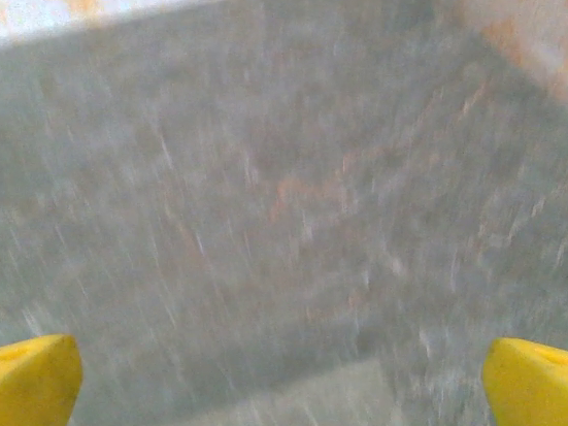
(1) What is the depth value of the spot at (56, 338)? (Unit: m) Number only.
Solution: 0.09
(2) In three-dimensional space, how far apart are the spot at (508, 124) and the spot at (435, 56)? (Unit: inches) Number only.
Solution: 3
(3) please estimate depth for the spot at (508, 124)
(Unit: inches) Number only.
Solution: 11
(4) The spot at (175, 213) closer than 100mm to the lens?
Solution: no
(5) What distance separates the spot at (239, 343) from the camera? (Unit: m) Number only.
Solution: 0.19
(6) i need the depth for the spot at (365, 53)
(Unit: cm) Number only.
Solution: 33
